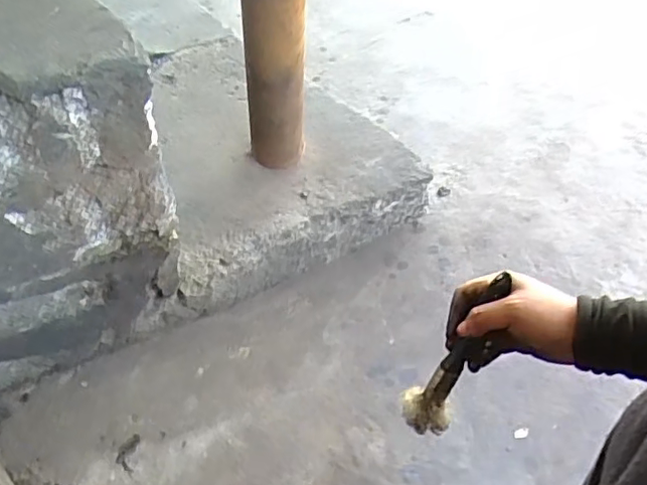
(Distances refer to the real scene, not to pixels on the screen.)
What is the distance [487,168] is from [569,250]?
0.334m

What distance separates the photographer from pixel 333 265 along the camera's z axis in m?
1.595

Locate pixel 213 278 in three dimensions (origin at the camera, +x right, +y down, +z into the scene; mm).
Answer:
(-262, 85, 1410)

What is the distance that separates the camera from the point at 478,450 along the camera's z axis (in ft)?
4.374

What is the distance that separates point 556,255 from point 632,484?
4.914 ft

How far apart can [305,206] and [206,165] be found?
28.3cm

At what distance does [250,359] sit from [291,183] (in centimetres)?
46.0

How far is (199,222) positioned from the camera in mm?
1473

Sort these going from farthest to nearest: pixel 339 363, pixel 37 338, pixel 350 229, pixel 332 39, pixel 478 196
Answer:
pixel 332 39
pixel 478 196
pixel 350 229
pixel 339 363
pixel 37 338

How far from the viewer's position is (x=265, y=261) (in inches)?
57.62

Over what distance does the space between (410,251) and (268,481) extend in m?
0.707

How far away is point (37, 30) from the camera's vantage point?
865 mm

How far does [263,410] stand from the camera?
137.2cm

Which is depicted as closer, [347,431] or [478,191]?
[347,431]

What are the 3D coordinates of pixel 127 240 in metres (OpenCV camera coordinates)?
(-0.388, -0.003, 1.159)

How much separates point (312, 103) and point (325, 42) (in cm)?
54.1

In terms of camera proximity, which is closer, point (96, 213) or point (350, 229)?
point (96, 213)

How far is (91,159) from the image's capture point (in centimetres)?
96.7

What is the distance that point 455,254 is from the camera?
165.1 cm

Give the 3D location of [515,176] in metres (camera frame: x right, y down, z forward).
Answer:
(0.573, -0.197, 1.821)

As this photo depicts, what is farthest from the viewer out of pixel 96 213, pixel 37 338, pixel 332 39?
pixel 332 39

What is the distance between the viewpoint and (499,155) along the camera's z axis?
6.116ft
